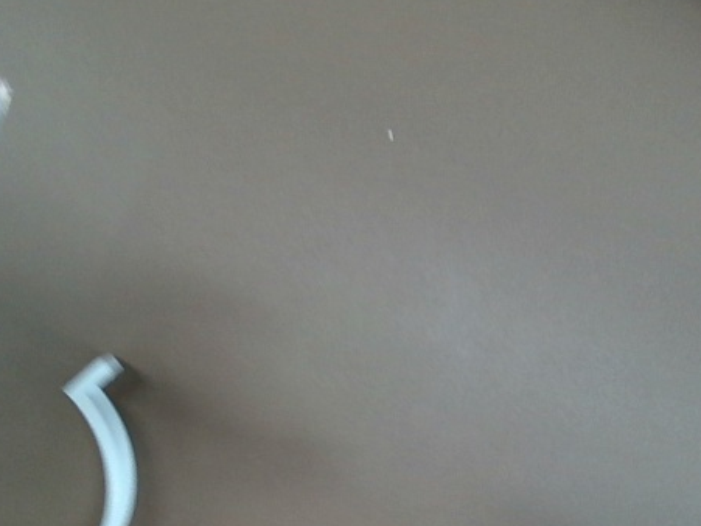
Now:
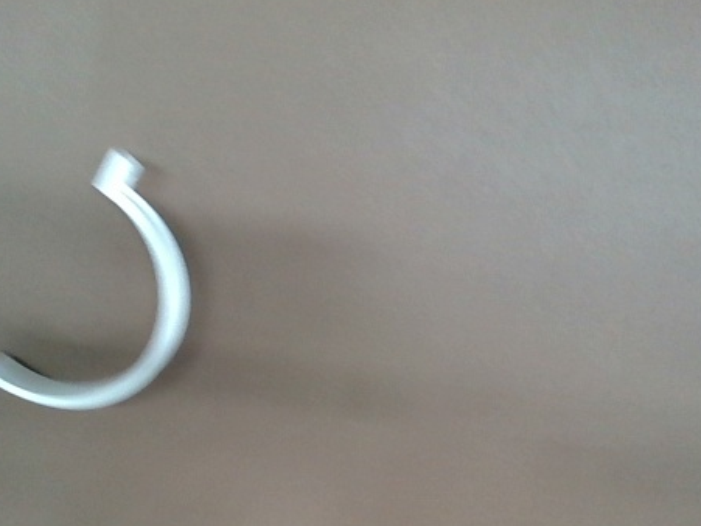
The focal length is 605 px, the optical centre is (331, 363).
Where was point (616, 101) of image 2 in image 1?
[614, 440]
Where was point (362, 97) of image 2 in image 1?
[380, 369]
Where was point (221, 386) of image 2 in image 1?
out of view
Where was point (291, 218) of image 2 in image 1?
[270, 468]
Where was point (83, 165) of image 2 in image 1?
[52, 352]
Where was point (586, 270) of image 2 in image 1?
out of view
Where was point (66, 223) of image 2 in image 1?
[7, 407]
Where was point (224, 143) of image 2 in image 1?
[222, 374]
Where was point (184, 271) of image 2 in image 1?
[132, 495]
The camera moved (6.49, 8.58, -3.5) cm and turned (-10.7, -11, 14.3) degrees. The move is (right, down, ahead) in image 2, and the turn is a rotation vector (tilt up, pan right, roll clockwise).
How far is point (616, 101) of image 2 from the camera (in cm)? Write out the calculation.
Same point in image 1: (614, 440)
Lens distortion: small
Without the rotation = (614, 440) rotated by (10.7, 11, -14.3) degrees = (770, 233)
Disparity in x = 770 - 616 = 154 px
Pixels from centre = 770 - 331 = 439 px
Depth = (focal length * move right - pixels from centre * move ahead) / disparity = (605 * 6.49 - 439 * (-3.5)) / 154 = (3926.45 - (-1536.5)) / 154 = 5462.95 / 154 = 35.5 cm
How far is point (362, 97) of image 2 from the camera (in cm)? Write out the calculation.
Same point in image 1: (380, 369)
Lens distortion: small
Without the rotation = (380, 369) rotated by (10.7, 11, -14.3) degrees = (487, 226)
Disparity in y = 226 - 97 = 129 px
Pixels from centre = 226 - 363 = -137 px
Depth = (focal length * move down - pixels from centre * move ahead) / disparity = (605 * 8.58 - (-137) * (-3.5)) / 129 = (5190.9 - 479.5) / 129 = 4711.4 / 129 = 36.5 cm
